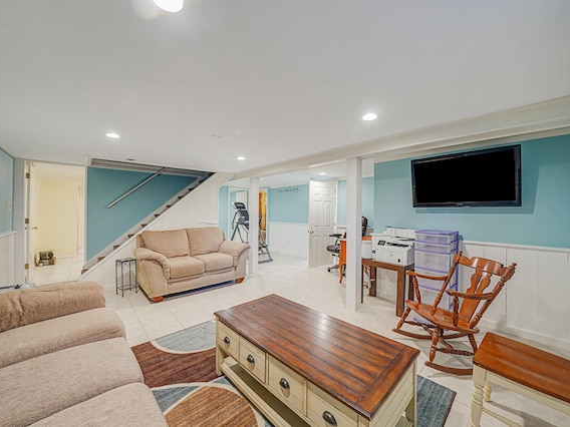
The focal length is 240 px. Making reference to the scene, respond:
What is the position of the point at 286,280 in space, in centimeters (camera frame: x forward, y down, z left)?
(468, 128, -2)

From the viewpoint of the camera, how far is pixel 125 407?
103 cm

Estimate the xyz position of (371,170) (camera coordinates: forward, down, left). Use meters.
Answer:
(4.89, -0.85, -1.72)

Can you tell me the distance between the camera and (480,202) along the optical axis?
8.88 feet

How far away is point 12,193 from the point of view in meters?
3.71

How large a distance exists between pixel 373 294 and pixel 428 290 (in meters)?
0.91

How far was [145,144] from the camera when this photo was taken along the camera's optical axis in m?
3.06

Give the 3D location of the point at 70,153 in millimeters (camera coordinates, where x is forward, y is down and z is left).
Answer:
(3553, -880, 3169)

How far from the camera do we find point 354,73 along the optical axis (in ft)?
4.85

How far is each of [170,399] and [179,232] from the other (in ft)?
10.3

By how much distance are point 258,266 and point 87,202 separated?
342 centimetres

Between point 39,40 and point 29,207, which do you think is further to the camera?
point 29,207

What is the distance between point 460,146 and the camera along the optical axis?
2.91 meters

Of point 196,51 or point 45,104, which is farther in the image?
point 45,104

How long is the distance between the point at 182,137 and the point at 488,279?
11.1 ft

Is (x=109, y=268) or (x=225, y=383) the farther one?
(x=109, y=268)

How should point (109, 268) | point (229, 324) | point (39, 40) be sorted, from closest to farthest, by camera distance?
point (39, 40) → point (229, 324) → point (109, 268)

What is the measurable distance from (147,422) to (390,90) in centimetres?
223

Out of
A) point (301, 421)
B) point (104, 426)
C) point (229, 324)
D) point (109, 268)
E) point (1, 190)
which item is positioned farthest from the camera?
point (109, 268)

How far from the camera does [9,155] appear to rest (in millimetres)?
3538

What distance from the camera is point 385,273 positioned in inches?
148

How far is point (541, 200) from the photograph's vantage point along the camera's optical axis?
2.47 m

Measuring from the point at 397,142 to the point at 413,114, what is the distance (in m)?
0.62
